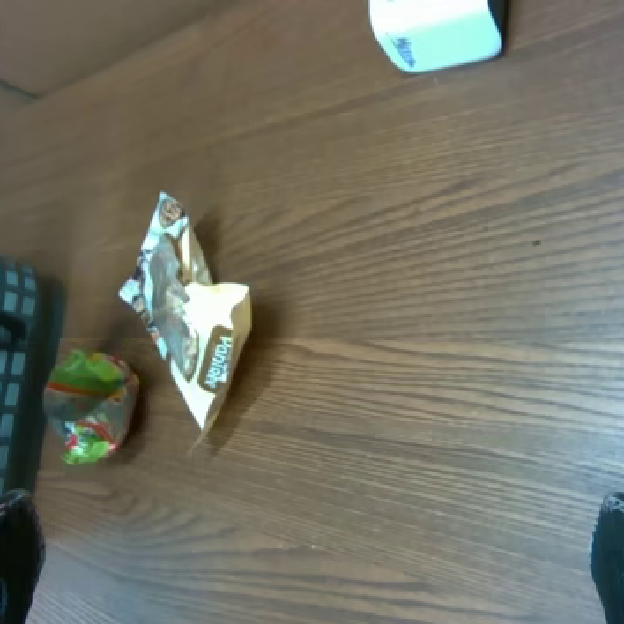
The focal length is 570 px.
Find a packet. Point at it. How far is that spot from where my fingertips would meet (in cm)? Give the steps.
Where the fingertips would meet: pixel (312, 524), depth ≈ 9.5 cm
Packet: pixel (94, 381), depth ≈ 57.9 cm
Forward = object depth − fingertip depth = 57.9 − 9.5 = 48.4 cm
Right of the fingertips ≈ -22.2 cm
Down from the fingertips ≈ 3.4 cm
Straight-line distance = √(forward² + right² + down²) = √(48.4² + (-22.2)² + 3.4²) = 53.4 cm
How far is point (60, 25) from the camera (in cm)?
74.2
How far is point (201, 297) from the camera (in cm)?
48.9
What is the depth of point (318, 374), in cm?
46.8
